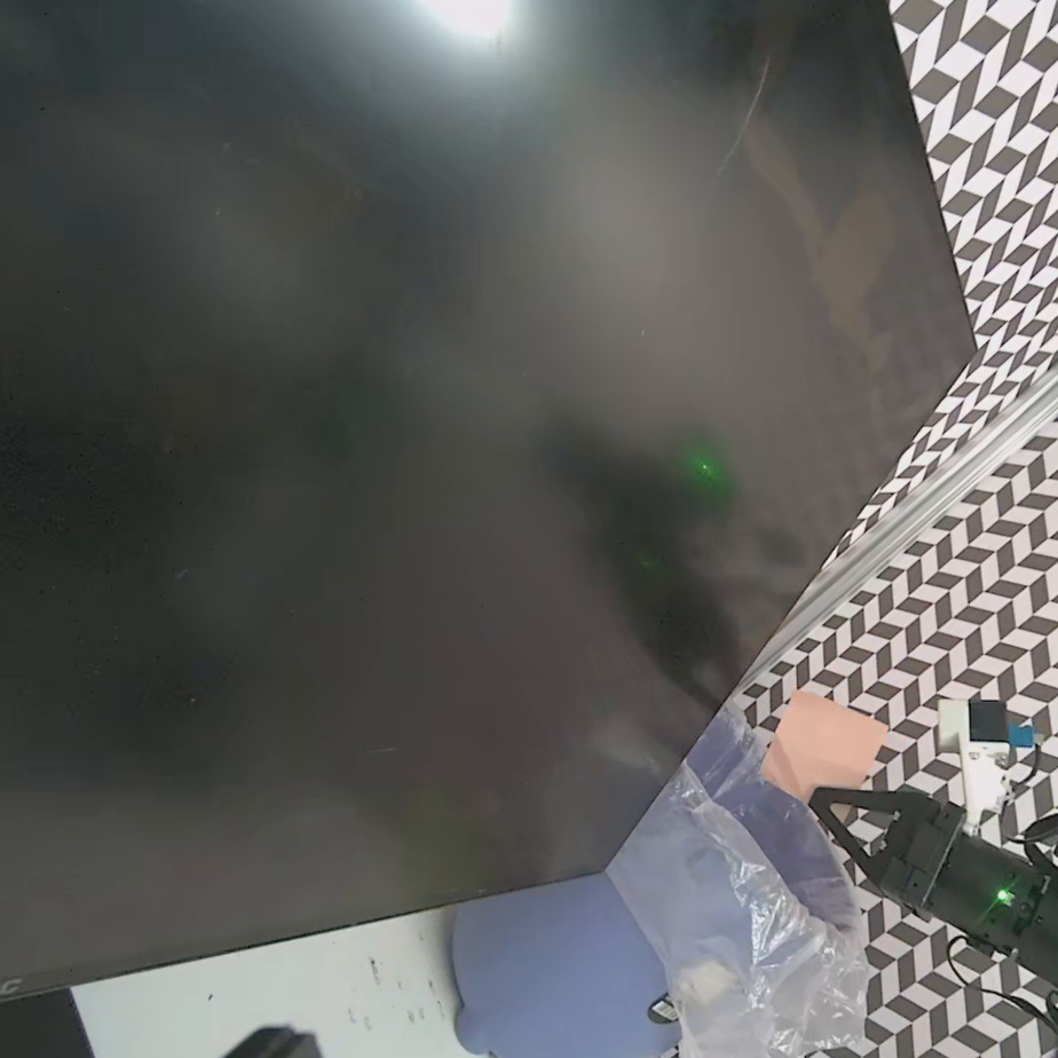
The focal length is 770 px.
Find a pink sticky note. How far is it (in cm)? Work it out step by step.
Location: (824, 748)
Edge pixels: (777, 732), (869, 774)
Size in pixels = √((869 - 777)² + (774 - 732)²) = 101 px
Actual size ≈ 6.2 cm
Depth = focal length × actual size / size in pixels = 770 × 6.2 / 101 = 47.3 cm
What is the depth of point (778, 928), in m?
0.484
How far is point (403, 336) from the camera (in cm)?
18.4
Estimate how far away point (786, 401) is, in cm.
31.2
